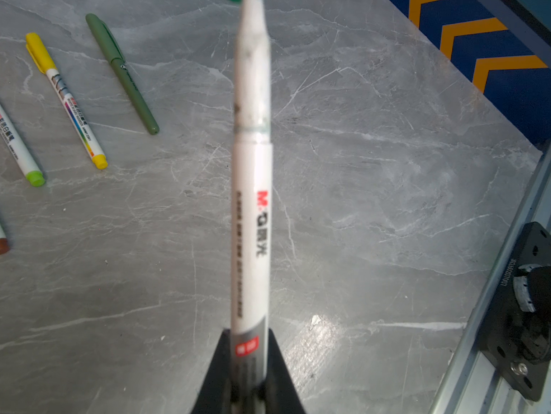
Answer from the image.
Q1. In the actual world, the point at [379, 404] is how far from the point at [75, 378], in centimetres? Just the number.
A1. 23.3

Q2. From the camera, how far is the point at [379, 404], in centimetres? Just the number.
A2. 21.4

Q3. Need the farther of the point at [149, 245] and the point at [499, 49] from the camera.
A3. point at [499, 49]

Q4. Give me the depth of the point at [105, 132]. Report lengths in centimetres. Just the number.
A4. 20.1

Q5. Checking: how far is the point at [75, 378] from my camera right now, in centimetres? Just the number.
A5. 14.6

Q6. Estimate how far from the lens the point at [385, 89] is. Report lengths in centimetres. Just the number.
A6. 35.5

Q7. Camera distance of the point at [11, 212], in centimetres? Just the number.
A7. 15.8

